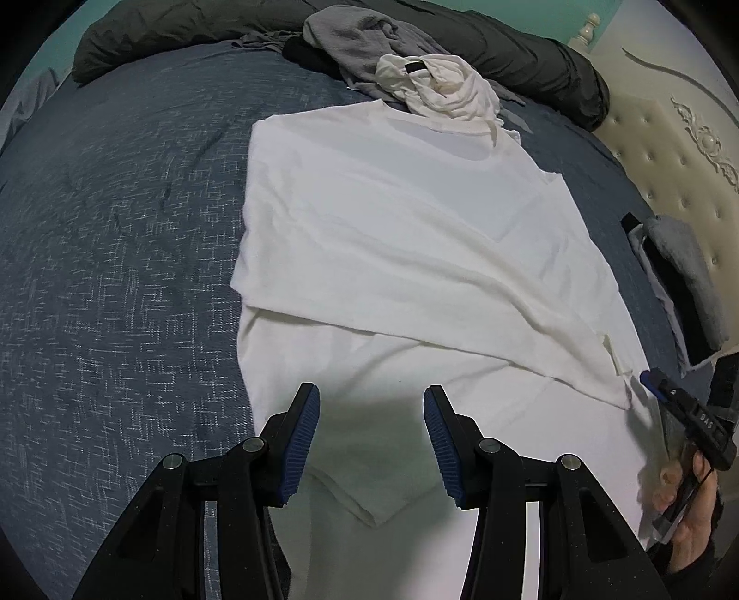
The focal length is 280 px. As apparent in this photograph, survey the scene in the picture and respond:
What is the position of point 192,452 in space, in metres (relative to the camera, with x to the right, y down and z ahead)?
(-0.112, 0.085, 0.139)

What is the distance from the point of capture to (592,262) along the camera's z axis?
31.4 cm

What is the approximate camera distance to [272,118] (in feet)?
0.809

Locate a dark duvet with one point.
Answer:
(184, 27)

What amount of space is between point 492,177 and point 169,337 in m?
0.388

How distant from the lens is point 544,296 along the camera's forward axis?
10.00 inches

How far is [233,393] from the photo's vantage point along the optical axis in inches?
6.38

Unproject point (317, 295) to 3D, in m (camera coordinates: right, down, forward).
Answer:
(-0.036, -0.014, 0.190)

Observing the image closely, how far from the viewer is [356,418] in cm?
16.9

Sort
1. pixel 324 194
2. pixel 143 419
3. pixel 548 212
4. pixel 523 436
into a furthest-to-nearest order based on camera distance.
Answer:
pixel 548 212
pixel 324 194
pixel 523 436
pixel 143 419

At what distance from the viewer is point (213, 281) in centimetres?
17.7

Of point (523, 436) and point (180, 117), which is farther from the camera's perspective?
point (180, 117)

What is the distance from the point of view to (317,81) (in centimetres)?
34.4

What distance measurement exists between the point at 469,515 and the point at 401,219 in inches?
9.56

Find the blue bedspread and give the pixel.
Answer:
(115, 258)

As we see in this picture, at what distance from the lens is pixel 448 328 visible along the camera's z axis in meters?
0.209

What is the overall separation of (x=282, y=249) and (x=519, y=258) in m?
0.229

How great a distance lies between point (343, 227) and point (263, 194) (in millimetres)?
74

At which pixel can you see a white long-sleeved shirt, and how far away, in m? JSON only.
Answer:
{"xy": [393, 240], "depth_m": 0.226}

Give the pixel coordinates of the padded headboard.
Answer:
(683, 153)

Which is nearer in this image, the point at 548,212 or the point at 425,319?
the point at 425,319
